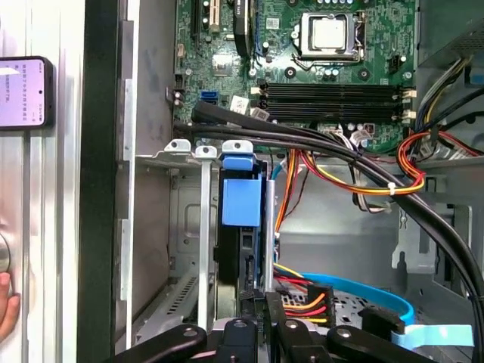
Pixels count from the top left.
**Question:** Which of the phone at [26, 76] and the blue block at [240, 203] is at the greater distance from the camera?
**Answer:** The phone.

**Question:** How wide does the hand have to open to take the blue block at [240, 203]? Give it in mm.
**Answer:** Probably around 21 millimetres.

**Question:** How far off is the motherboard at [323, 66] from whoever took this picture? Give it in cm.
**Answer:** The depth is 30.3 centimetres.

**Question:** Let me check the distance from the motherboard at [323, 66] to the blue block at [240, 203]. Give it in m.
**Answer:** My estimate is 0.206 metres.

